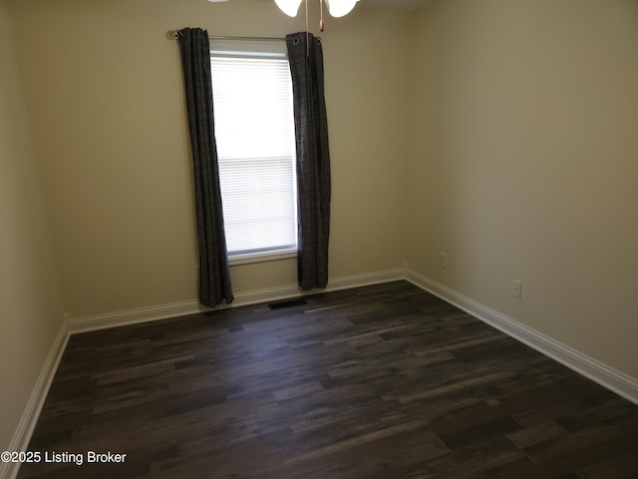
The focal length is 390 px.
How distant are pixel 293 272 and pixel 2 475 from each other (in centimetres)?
244

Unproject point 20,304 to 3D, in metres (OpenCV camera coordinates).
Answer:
(-1.63, 0.36, 2.13)

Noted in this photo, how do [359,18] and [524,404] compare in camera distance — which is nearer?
[524,404]

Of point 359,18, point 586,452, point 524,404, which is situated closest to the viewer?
point 586,452

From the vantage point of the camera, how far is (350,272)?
3.92 meters

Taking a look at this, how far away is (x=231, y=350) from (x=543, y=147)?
8.11ft

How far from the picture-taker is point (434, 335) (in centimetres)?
289

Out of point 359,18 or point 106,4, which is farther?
point 359,18

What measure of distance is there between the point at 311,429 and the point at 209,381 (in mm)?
771

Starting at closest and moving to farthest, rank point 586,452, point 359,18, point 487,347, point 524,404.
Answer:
point 586,452 < point 524,404 < point 487,347 < point 359,18

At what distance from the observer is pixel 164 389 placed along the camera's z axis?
7.65ft

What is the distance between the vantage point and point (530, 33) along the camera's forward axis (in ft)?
8.02

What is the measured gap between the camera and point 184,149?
3137mm

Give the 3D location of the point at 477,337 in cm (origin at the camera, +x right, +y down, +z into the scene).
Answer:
(115, 71, 284)

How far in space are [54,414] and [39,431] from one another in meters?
0.13

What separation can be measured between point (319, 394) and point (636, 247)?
1.86 m

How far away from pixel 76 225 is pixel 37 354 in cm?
107

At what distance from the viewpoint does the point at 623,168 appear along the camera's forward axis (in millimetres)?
2033

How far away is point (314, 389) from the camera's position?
7.50 feet

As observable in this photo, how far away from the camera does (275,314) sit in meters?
3.34

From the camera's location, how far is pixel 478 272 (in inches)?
123

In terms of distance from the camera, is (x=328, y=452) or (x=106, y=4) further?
(x=106, y=4)

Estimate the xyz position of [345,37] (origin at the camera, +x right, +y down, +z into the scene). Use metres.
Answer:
(0.23, -1.77, 3.41)
